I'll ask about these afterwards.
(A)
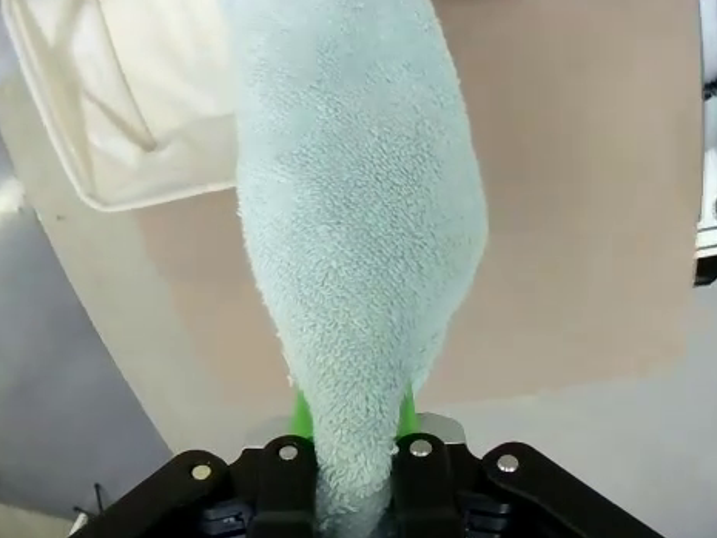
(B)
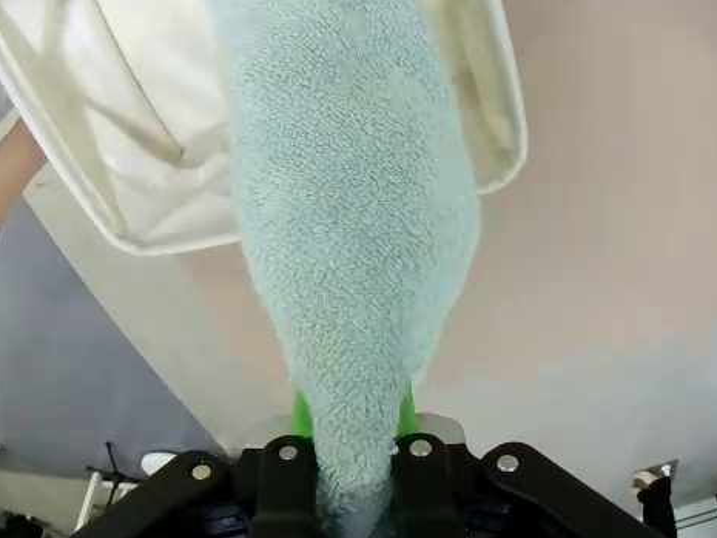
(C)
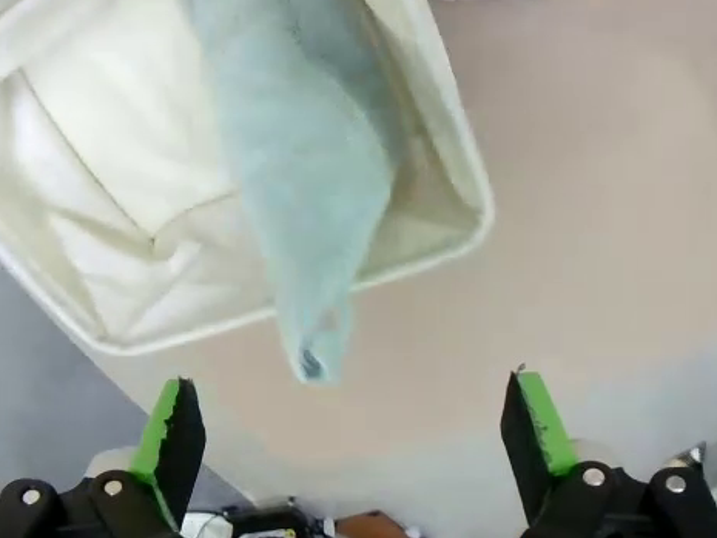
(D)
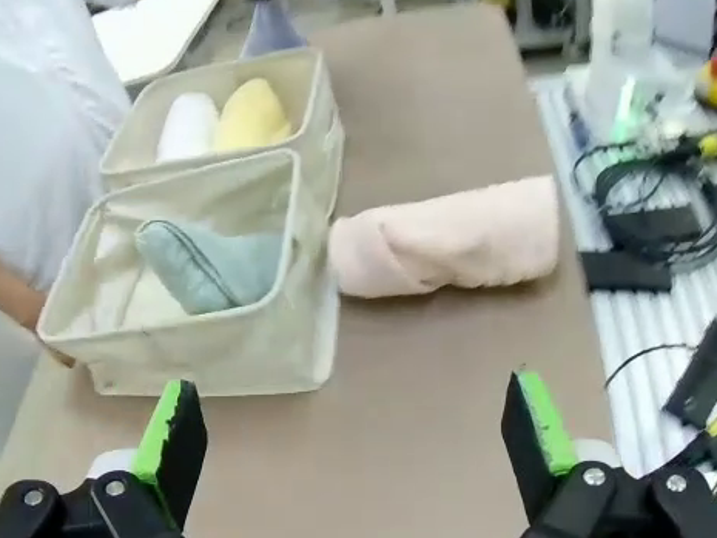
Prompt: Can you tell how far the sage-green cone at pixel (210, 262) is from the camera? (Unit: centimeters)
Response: 47.8 cm

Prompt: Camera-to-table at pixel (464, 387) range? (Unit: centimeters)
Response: 51.9 cm

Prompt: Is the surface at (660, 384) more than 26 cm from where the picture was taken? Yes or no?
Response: Yes

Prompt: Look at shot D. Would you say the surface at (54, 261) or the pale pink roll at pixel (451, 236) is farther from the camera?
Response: The surface at (54, 261)

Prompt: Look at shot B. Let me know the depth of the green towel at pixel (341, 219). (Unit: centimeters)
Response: 13.0 cm

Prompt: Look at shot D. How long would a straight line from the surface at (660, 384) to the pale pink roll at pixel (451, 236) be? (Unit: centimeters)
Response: 34.5 cm

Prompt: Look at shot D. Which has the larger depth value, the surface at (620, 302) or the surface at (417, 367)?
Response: The surface at (620, 302)

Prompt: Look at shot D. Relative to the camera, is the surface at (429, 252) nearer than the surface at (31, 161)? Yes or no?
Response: Yes

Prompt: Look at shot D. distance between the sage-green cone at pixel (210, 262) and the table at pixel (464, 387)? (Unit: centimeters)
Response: 26.3 cm

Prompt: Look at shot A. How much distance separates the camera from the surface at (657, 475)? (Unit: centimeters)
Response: 213.8 cm

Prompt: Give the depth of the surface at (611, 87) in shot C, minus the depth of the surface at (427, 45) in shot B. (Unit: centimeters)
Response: 22.2 cm

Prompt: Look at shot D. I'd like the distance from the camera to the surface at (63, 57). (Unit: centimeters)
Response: 67.7 cm

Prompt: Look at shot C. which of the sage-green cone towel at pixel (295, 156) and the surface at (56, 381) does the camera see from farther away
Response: The surface at (56, 381)

